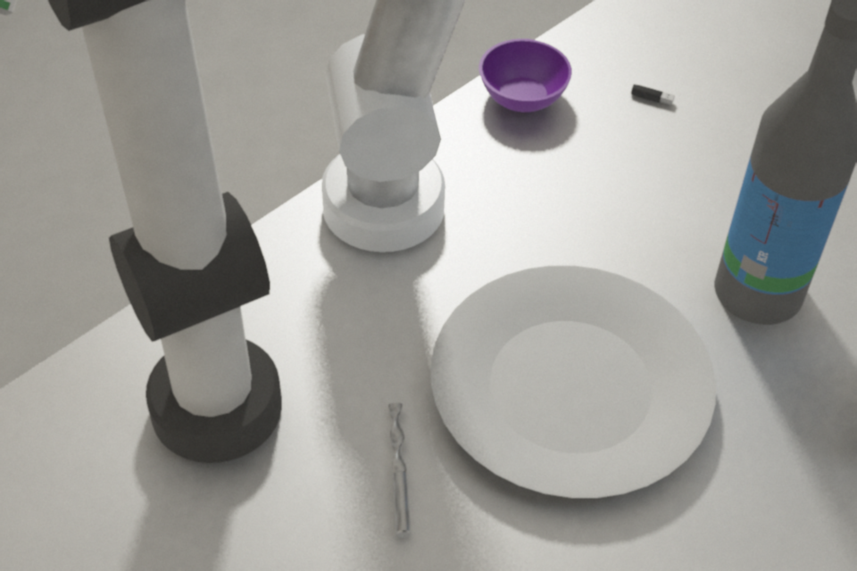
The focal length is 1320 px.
Input: So how far is the bottle at (794, 182) from the plate at (573, 381)?
Output: About 0.231 metres.
Input: Which object has the greater depth, the plate at (573, 381) or the bowl at (525, 74)?
Output: The bowl is the farther one.
Input: How much extra depth does the surface at (522, 51) have over the surface at (554, 376)?
Output: 0.221 metres, approximately.
Input: How far into the scene is the surface at (557, 108), counting from the camera?
Output: Around 1.258 metres.
Input: Depth of the bottle at (794, 182) from the viewer?
Output: About 0.968 metres.
Input: Hey, which is nearer the camera, the surface at (205, 76) or the surface at (332, 249)?
Output: The closer one is the surface at (332, 249).
Input: how about the surface at (563, 413), is it farther than 1.9 metres from the camera
Answer yes or no.
Output: No.
